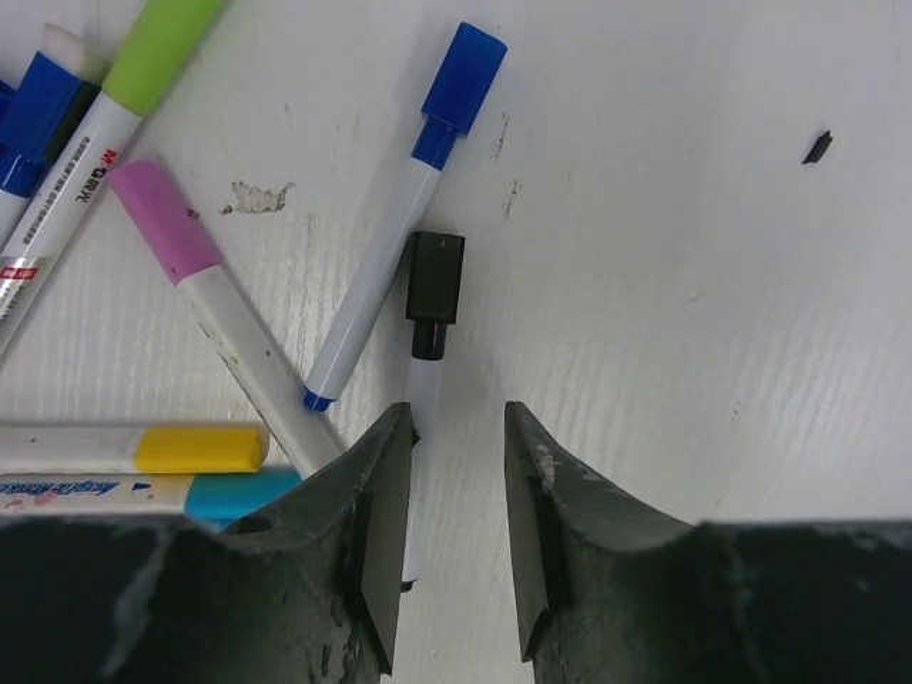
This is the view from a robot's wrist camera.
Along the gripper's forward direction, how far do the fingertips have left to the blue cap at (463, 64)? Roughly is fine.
roughly 5 cm
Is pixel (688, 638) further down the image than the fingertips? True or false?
true
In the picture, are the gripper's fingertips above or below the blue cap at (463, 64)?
below
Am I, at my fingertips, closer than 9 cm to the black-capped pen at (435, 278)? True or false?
true
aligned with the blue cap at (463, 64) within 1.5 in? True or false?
false
